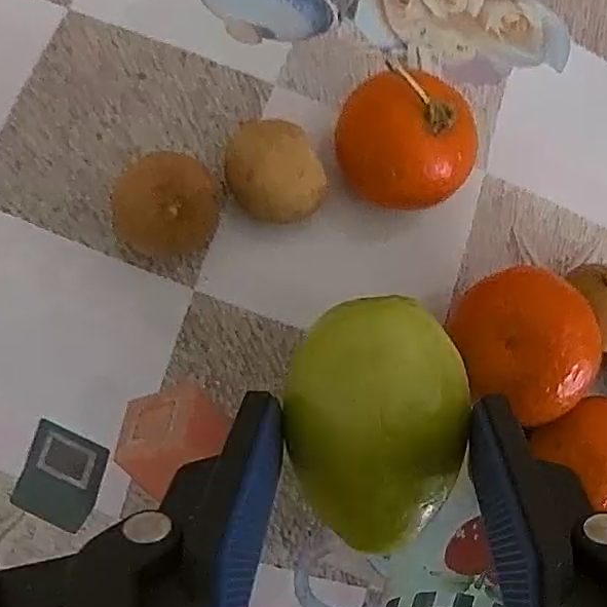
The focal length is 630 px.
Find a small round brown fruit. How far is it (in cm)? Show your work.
Location: (165, 198)
Edges: (165, 152), (165, 256)
Size in the image = 256 − 152 = 104 px
Real size ≈ 2.4 cm
Depth = focal length × real size / size in the image = 630 × 2.4 / 104 = 14.5 cm
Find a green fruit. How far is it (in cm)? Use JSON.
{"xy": [377, 397], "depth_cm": 11.1}
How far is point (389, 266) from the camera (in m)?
0.171
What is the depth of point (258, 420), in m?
0.106
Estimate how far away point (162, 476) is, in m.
0.142
